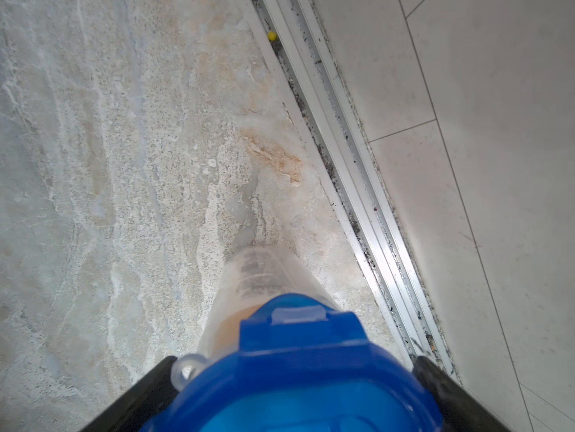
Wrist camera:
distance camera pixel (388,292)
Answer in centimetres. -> 24.0
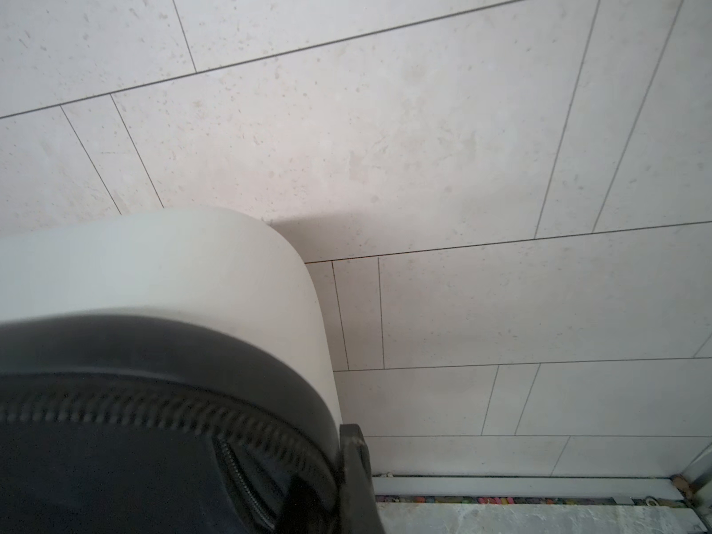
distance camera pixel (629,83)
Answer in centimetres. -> 19.1
